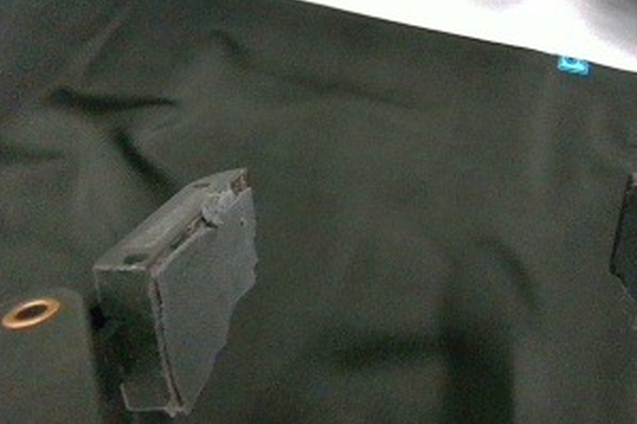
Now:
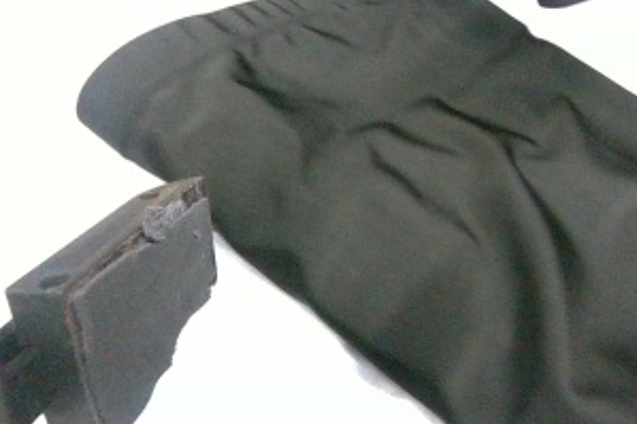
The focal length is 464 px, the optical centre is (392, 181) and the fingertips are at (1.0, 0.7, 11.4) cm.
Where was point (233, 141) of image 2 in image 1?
out of view
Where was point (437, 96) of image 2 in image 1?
[65, 84]
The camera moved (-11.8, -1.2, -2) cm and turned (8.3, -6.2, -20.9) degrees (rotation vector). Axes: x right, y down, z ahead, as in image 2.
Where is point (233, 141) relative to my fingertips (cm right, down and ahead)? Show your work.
Match in image 1: out of view, so can't triangulate
Estimated depth ≈ 17.8 cm
Right of the camera = (x - centre x) × depth / focal length = (233 - 392) × 17.8 / 464 = -6.1 cm
Down from the camera = (y - centre y) × depth / focal length = (141 - 181) × 17.8 / 464 = -1.5 cm
Offset = (right, down, depth) - fingertips = (-6.1, -1.5, 17.8) - (1.0, 0.7, 11.4) = (-7.1, -2.2, 6.4) cm
Would the fingertips close on that exact spot? no
